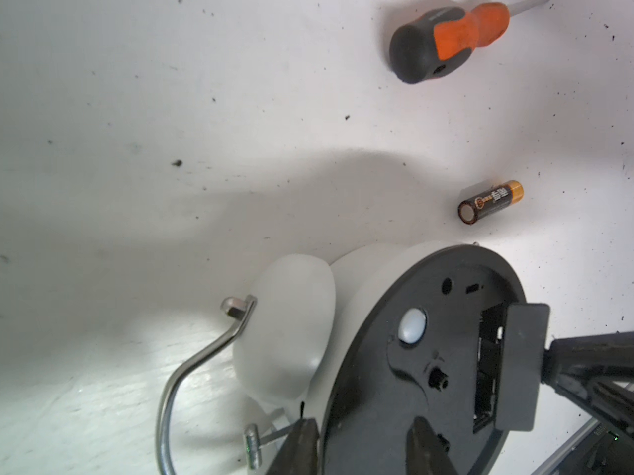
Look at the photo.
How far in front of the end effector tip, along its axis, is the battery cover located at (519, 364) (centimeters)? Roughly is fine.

roughly 4 cm

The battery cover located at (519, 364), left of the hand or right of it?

right

